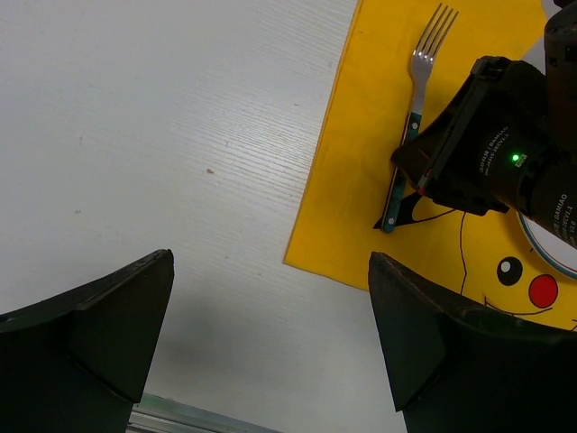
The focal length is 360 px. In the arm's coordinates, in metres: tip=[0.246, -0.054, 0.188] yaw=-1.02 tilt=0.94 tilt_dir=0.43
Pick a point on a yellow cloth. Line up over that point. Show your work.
Yellow cloth: at (334, 241)
Where the gripper would land: (244, 247)
Gap right in the picture: about 0.084 m
Gap up in the picture: about 0.006 m
Picture right, in the arm's axes = (cos(yaw), sin(yaw)) = (cos(-1.02), sin(-1.02)) = (0.523, -0.852)
Picture up, in the arm's axes = (-sin(yaw), cos(yaw)) = (0.852, 0.523)
Move = gap right * picture right + gap up * picture up = 0.084 * (0.523, -0.852) + 0.006 * (0.852, 0.523) = (0.049, -0.068) m
Goal = tip + move = (0.246, -0.054) + (0.049, -0.068) = (0.295, -0.122) m
Length of the move = sqrt(0.049^2 + (-0.068)^2) = 0.084 m
Lined up before moving (within 0.02 m)? 0.084 >= 0.02, so no
